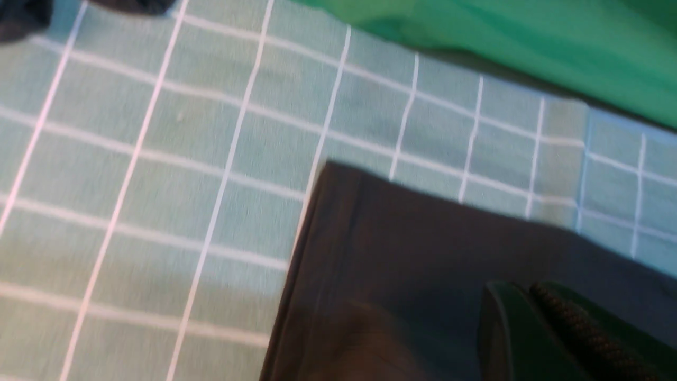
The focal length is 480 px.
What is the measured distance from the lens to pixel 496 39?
0.286 metres

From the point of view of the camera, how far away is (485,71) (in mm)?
311

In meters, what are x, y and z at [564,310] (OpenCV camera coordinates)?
(0.046, 0.023, 0.098)

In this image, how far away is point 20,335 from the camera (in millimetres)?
223

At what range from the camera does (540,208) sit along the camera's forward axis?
309mm

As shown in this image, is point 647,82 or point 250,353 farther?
point 647,82

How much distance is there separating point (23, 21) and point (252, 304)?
0.581 ft

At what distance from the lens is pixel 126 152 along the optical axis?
0.812 ft

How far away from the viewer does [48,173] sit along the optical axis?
0.236 metres

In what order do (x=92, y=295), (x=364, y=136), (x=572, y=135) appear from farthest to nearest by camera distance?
(x=572, y=135) > (x=364, y=136) > (x=92, y=295)

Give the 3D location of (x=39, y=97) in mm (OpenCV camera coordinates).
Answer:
(-150, -49, 239)

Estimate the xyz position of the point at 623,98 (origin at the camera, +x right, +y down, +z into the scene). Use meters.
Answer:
(0.187, -0.065, 0.317)

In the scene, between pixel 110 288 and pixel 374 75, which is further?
pixel 374 75

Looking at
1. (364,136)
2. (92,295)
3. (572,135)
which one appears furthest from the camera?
(572,135)

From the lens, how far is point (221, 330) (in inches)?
9.70

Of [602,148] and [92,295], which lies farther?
[602,148]

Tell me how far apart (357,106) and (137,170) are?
126mm

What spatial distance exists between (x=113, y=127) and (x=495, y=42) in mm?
220

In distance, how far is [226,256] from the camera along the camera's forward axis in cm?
25.1

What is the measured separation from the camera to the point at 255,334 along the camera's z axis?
25.1cm

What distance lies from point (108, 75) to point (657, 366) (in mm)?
260

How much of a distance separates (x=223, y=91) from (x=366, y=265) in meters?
0.123
